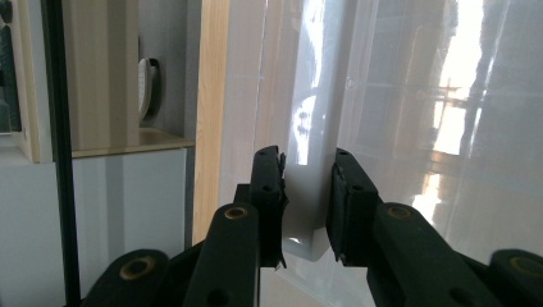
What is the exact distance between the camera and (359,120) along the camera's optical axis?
30.3 centimetres

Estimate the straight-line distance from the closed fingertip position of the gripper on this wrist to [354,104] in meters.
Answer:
0.216

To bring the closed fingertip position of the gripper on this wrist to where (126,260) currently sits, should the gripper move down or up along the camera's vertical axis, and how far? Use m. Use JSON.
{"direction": "down", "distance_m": 0.017}

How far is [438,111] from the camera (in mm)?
249

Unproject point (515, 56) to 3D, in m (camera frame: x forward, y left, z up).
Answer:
(0.211, -0.188, 0.073)

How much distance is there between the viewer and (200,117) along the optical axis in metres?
0.511

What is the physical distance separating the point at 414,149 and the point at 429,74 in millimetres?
70

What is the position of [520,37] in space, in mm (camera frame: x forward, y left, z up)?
(209, -189, 87)

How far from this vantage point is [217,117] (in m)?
0.477

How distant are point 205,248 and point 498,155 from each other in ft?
0.846

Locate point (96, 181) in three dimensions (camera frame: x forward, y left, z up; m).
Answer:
(1.264, 0.799, -0.132)

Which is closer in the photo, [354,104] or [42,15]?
[354,104]

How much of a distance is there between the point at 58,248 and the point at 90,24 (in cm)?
98.8

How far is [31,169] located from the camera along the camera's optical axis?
3.605 ft

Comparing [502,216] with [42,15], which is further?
[42,15]

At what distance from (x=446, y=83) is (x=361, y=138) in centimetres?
9.4

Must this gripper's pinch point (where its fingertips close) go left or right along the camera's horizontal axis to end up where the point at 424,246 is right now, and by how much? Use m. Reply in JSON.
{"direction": "right", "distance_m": 0.023}

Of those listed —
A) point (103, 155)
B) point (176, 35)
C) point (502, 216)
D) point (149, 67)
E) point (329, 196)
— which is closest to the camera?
point (329, 196)

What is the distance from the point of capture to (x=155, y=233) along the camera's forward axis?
4.994 ft

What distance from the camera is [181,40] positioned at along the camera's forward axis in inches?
63.52

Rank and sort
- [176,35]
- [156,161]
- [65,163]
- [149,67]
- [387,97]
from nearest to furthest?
[387,97]
[65,163]
[156,161]
[176,35]
[149,67]

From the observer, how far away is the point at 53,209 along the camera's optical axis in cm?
117.4

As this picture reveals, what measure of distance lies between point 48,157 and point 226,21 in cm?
111.1

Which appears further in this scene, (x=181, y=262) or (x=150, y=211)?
(x=150, y=211)

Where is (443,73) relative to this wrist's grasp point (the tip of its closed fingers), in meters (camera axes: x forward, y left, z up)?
(0.130, -0.141, 0.076)

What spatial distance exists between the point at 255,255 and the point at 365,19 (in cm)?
29.0

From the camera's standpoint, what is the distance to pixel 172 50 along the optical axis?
1.697 meters
